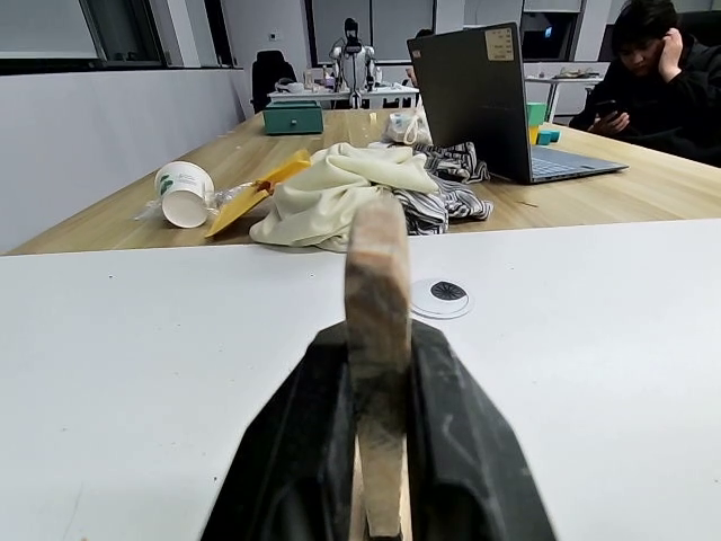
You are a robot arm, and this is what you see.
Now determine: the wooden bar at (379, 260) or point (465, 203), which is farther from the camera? point (465, 203)
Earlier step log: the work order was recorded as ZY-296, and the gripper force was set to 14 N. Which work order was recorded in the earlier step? The recorded work order was ZY-296.
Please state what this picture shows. The picture shows a black gripper holding a piece of wood over a white surface, in front of a cluttered wooden table in an indoor workspace.
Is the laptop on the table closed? No, it is open.
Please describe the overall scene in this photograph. A black gripper holds an upright piece of wood above a white surface, with a round black-and-white object lying nearby. Beyond it, a wooden table holds a paper cup, crumpled cloths, a green box and an open laptop. A person in dark clothing sits at the right, and a humanoid robot is visible in the background.
